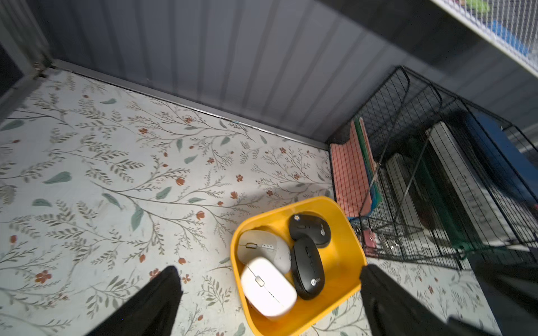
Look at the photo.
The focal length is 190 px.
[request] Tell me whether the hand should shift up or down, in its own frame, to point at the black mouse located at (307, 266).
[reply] Down.
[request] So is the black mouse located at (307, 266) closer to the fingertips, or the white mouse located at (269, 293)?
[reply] The white mouse.
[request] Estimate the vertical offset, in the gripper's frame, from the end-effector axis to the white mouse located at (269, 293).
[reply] Down by 19.7 cm.
